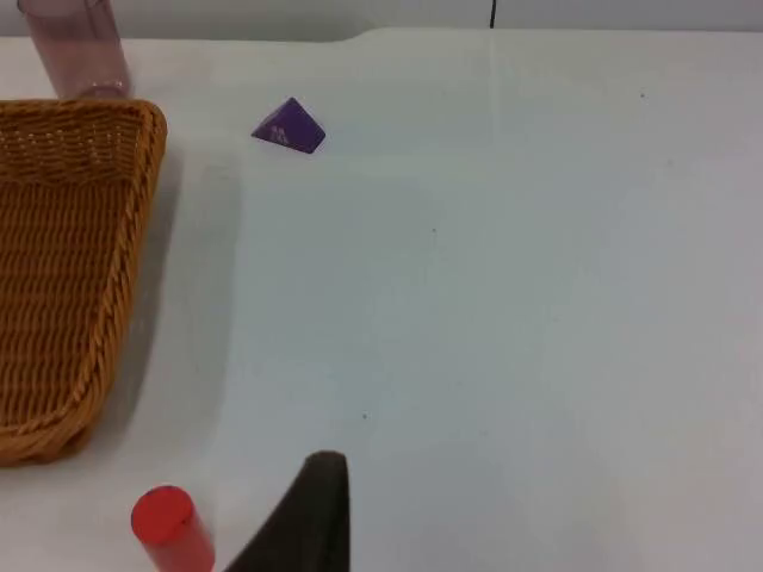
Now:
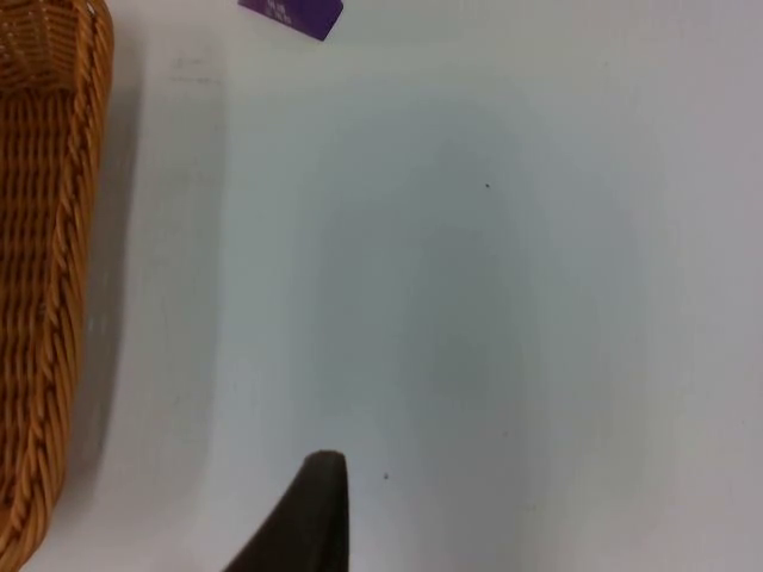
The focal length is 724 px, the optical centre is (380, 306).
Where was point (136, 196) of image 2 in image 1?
[171, 245]
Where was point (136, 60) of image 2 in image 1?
[176, 168]
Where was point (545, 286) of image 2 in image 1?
[481, 290]
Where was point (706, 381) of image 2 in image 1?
[609, 345]
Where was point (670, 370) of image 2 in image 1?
[581, 338]
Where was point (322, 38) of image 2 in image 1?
[310, 152]
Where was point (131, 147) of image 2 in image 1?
[170, 217]
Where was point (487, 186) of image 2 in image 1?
[433, 232]
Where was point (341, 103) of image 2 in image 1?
[325, 188]
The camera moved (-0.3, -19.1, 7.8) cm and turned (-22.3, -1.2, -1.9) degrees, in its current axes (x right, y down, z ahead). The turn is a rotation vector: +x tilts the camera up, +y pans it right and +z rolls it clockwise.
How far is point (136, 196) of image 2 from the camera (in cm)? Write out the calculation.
In image 1: (171, 245)
Lens distortion: small
Without the rotation = (171, 245) rotated by (22.3, 1.2, 1.9) degrees = (171, -71)
Disparity in y = -71 - 196 = -267 px
Pixels from centre = -71 - 306 = -377 px
Depth = (focal length * move down - pixels from centre * move ahead) / disparity = (724 * (-19.1) - (-377) * 7.8) / (-267) = (-13828.4 - (-2940.6)) / (-267) = -10887.8 / (-267) = 40.8 cm
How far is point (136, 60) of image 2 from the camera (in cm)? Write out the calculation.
In image 1: (176, 168)
Lens distortion: small
Without the rotation = (176, 168) rotated by (22.3, 1.2, 1.9) degrees = (169, -172)
Disparity in y = -172 - 60 = -232 px
Pixels from centre = -172 - 306 = -478 px
Depth = (focal length * move down - pixels from centre * move ahead) / disparity = (724 * (-19.1) - (-478) * 7.8) / (-232) = (-13828.4 - (-3728.4)) / (-232) = -10100 / (-232) = 43.5 cm
